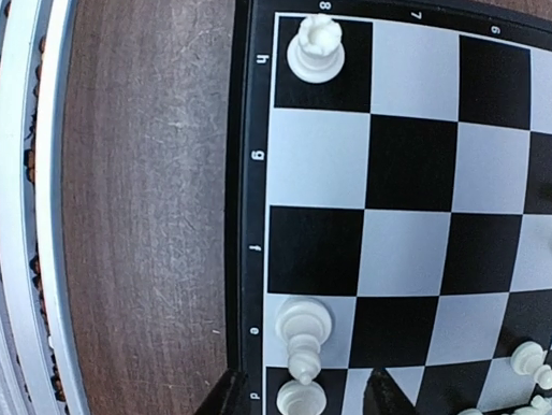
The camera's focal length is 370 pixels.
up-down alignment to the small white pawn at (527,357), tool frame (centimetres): down: 2.7
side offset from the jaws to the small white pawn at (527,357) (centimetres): right: 9.3
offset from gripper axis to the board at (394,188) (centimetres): right: 2.9, up: 3.9
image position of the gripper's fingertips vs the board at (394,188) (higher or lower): lower
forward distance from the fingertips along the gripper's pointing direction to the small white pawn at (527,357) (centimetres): 2.1
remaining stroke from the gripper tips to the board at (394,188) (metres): 0.047
